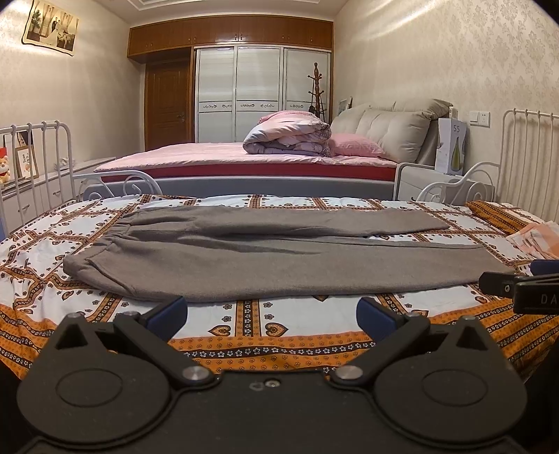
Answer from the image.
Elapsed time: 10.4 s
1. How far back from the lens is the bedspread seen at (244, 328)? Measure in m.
0.29
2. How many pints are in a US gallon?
Eight pints
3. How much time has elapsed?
10.4 seconds
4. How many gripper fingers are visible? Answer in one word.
Two
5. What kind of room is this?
A bedroom
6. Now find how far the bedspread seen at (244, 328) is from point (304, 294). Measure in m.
0.10
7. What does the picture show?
A black gripper faces a bed with a patterned cover and a gray cloth on it, with another bed, pillows and a wardrobe behind.
